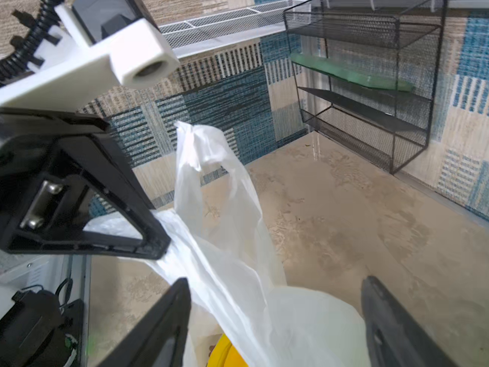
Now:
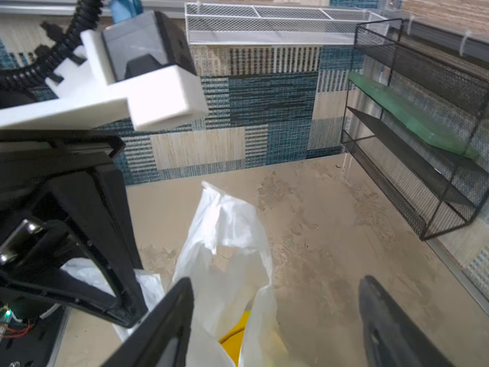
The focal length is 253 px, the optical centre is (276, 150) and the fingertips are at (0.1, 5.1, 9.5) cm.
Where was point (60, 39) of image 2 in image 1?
[33, 24]
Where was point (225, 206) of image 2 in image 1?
[197, 132]
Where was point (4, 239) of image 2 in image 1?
[30, 203]
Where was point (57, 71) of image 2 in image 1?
[36, 55]
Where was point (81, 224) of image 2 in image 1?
[95, 174]
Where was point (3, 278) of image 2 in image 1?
[37, 241]
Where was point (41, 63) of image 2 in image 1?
[20, 50]
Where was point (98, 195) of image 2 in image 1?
[102, 155]
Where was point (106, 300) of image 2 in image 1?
[131, 242]
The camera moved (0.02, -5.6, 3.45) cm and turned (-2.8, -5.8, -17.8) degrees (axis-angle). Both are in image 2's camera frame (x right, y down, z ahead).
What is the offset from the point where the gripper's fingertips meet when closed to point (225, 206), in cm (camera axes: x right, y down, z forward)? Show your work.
Match in image 1: (197, 132)
Lens distortion: small
Corrected for the turn = (197, 132) rotated by (2.8, 5.8, 17.8) degrees = (234, 101)
Shift in y = 101 - 206 = -105 px
Pixels from centre = 101 - 150 = -49 px
Depth = (focal length × move down - pixels from centre × move ahead) / shift = (253 × (-5.6) - (-49) × 3.45) / (-105) = (-1416.8 - (-169.05)) / (-105) = -1247.75 / (-105) = 11.9 cm
Right of the camera = (x - centre x) × depth / focal length = (225 - 276) × 11.9 / 253 = -2.4 cm
Down from the camera = (y - centre y) × depth / focal length = (206 - 150) × 11.9 / 253 = 2.6 cm
From the fingertips = (right, down, depth) - fingertips = (-2.4, 2.6, 11.9) - (0.1, 5.1, 9.5) = (-2.5, -2.5, 2.4) cm
Would the fingertips close on that exact spot? no
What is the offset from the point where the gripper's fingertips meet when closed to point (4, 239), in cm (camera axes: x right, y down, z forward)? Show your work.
Match in image 1: (30, 203)
Lens distortion: small
Corrected for the turn = (30, 203) rotated by (2.8, 5.8, 17.8) degrees = (74, 119)
Shift in y = 119 - 239 = -120 px
Pixels from centre = 119 - 150 = -31 px
Depth = (focal length × move down - pixels from centre × move ahead) / shift = (253 × (-5.6) - (-31) × 3.45) / (-120) = (-1416.8 - (-106.95)) / (-120) = -1309.85 / (-120) = 10.9 cm
Right of the camera ≈ -11.7 cm
Down from the camera ≈ 3.6 cm
From the fingertips = (right, down, depth) - fingertips = (-11.7, 3.6, 10.9) - (0.1, 5.1, 9.5) = (-11.8, -1.5, 1.4) cm
Would the fingertips close on that exact spot? no
